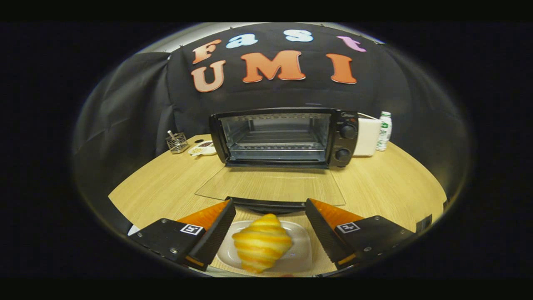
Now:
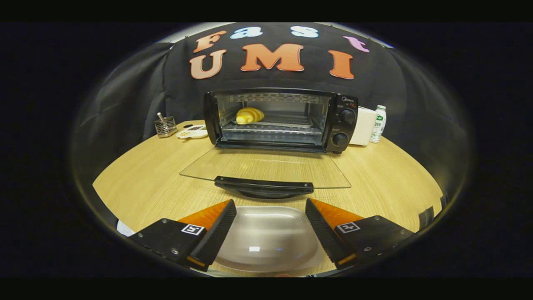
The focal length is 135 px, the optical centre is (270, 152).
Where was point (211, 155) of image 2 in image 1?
[222, 174]
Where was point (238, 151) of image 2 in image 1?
[247, 168]
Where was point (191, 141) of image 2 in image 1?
[203, 158]
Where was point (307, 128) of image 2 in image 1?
[310, 145]
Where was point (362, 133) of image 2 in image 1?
[367, 144]
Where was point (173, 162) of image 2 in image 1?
[187, 180]
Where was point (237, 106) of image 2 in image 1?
[242, 125]
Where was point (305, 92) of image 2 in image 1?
[305, 111]
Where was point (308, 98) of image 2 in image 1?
[310, 115]
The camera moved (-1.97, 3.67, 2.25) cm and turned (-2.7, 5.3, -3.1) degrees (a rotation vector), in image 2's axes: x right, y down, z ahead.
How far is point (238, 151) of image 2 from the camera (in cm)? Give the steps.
Same point in image 1: (247, 168)
Lens distortion: small
Without the rotation = (247, 168) rotated by (2.7, -5.3, 3.1) degrees = (233, 160)
Disparity in y = 160 - 151 = 9 px, too small to triangulate
Depth: about 36.5 cm
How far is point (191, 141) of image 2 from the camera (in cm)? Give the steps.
Same point in image 1: (203, 158)
Lens distortion: too large to triangulate
Depth: about 44.0 cm
